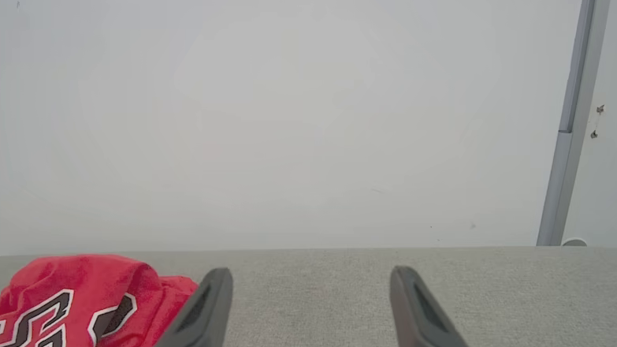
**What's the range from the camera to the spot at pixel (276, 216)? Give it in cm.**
66.4

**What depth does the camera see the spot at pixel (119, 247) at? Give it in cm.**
70.5

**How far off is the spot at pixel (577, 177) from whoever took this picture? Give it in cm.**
66.4

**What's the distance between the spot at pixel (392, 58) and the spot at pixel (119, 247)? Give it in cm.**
56.9

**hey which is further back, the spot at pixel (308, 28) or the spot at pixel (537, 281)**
spot at pixel (308, 28)

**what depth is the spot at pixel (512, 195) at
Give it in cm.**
61.9

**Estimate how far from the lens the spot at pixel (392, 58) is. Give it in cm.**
57.5

